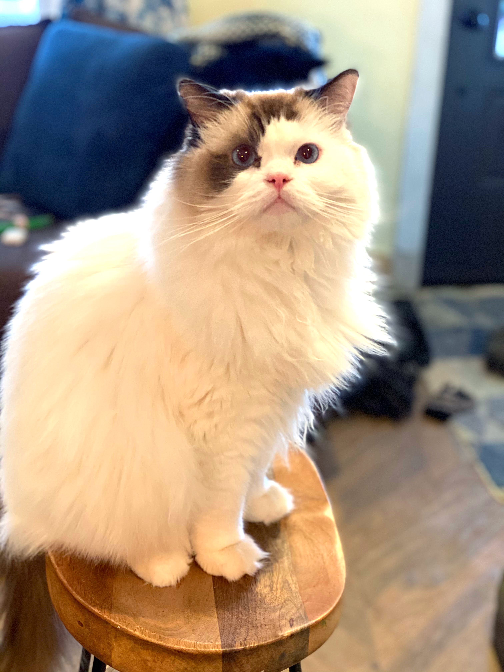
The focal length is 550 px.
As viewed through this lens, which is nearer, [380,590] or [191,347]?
[191,347]

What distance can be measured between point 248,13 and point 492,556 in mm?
2085

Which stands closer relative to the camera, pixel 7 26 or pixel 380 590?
pixel 380 590

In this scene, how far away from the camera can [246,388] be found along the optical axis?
735 mm

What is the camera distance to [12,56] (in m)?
2.28

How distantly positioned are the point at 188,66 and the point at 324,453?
4.59 feet

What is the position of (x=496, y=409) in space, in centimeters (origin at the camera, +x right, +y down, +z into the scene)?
(99, 30, 224)

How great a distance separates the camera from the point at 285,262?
702mm

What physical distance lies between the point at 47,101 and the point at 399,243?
189cm

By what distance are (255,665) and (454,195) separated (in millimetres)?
2765

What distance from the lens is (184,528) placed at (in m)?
0.80

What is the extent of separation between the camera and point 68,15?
2.36 m

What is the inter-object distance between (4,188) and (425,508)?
1.93 m

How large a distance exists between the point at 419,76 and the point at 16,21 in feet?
6.29

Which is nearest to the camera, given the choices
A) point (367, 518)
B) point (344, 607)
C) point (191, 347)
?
point (191, 347)

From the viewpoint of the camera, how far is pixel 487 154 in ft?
9.52

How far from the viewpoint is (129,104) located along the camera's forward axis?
1716mm

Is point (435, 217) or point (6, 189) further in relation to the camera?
point (435, 217)

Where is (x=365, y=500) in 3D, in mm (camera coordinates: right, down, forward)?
(375, 542, 1824)

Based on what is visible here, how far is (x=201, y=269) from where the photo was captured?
70 centimetres

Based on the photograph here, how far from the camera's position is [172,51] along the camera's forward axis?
68.5 inches

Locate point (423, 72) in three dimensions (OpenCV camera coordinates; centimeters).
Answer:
(82, -126, 266)

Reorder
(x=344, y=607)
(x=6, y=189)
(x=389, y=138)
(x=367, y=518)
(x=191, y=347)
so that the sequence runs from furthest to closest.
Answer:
(x=389, y=138) > (x=6, y=189) > (x=367, y=518) > (x=344, y=607) > (x=191, y=347)
